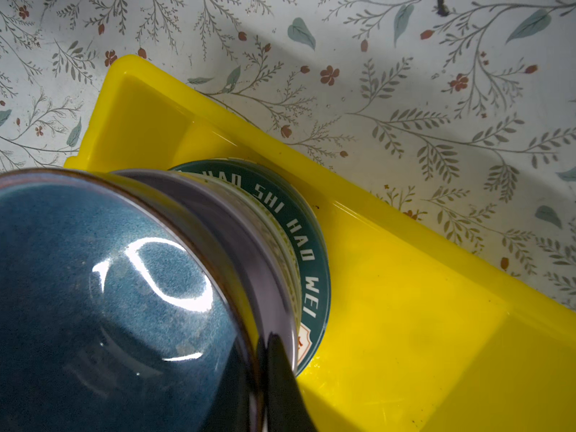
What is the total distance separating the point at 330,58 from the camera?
227mm

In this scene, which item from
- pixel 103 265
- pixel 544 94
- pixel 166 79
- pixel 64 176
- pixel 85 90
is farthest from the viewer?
pixel 85 90

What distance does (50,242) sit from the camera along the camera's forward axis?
0.098 m

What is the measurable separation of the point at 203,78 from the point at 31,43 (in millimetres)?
220

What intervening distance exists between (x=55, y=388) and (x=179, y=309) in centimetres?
6.7

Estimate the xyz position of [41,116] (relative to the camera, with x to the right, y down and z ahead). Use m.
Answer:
(-0.294, -0.112, 0.253)

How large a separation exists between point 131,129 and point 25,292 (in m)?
0.118

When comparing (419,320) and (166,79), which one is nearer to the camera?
(166,79)

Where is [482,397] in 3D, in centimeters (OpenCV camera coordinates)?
(15.4, 13.6, 21.9)

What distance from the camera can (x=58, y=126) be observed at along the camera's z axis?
0.253 m

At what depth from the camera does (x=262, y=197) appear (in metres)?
0.200

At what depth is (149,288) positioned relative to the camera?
0.129 metres

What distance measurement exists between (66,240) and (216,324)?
0.273ft

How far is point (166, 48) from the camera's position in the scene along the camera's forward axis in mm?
235

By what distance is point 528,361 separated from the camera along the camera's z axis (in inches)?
8.06

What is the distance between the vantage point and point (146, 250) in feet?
0.409

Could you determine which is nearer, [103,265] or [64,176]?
[64,176]
